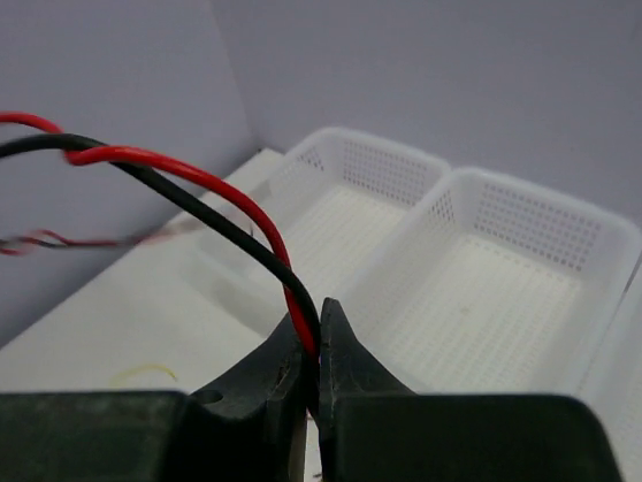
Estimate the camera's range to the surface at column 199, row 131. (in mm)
883 millimeters.
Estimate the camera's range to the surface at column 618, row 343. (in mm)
446 millimeters.
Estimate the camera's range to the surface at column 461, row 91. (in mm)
605 millimeters.
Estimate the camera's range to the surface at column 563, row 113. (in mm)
533 millimeters.
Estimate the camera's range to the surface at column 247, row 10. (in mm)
773 millimeters.
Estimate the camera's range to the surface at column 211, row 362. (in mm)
626 millimeters.
